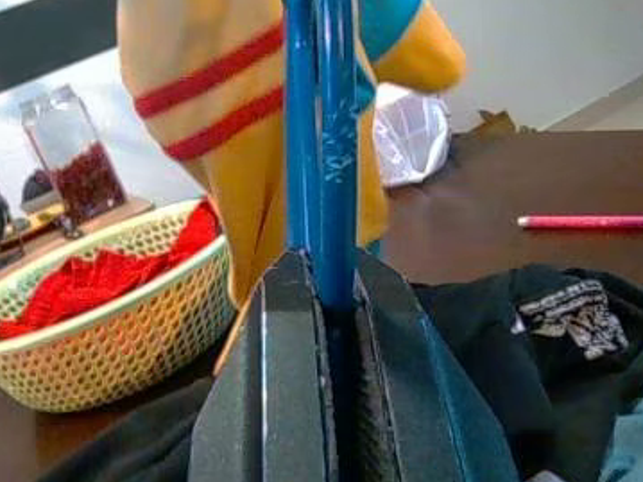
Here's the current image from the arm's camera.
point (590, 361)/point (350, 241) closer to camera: point (350, 241)
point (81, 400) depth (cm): 58
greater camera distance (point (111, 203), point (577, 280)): point (111, 203)
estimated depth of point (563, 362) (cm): 36
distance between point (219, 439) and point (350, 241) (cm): 3
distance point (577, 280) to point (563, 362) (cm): 4
